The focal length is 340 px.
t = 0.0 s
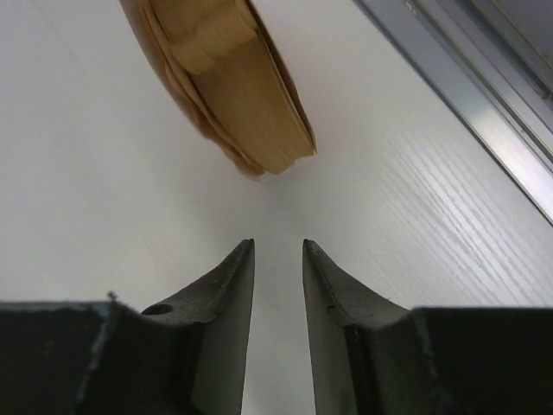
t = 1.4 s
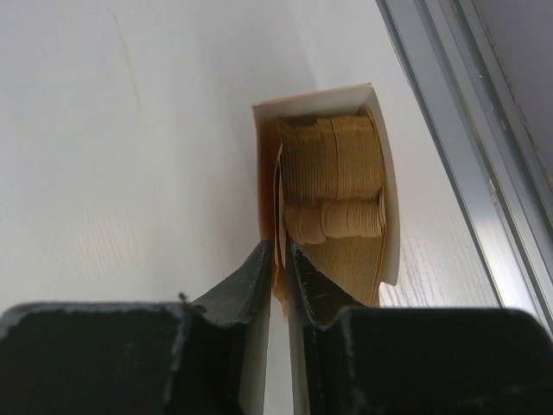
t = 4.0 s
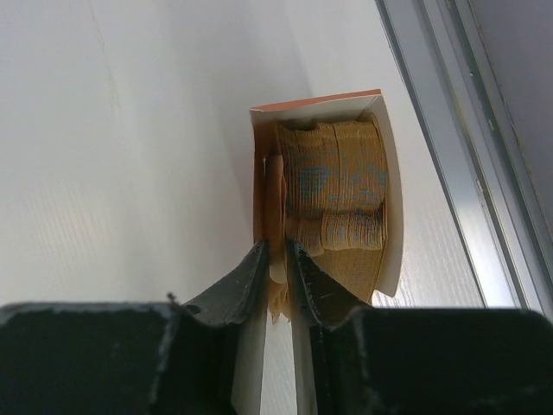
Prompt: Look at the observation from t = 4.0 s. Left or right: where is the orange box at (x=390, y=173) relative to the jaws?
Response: right

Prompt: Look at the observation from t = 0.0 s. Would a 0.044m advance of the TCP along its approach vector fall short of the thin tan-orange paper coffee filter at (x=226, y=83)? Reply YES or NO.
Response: YES

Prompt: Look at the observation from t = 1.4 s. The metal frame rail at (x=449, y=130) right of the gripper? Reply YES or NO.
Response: YES

